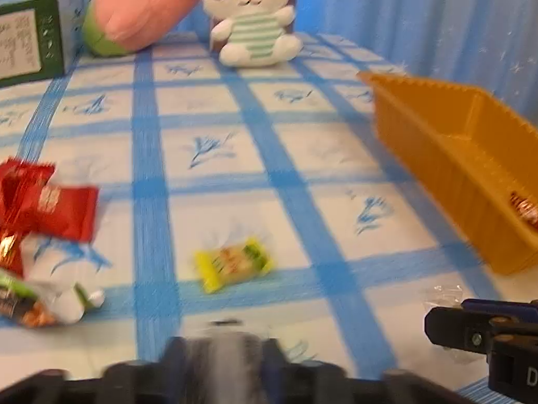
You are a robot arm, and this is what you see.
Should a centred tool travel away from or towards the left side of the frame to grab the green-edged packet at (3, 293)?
Towards
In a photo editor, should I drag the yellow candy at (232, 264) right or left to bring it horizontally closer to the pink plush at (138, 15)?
Left
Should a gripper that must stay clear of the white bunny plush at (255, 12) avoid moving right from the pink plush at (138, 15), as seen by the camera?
Yes
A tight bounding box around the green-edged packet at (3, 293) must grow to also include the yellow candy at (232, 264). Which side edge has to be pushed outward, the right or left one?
Right
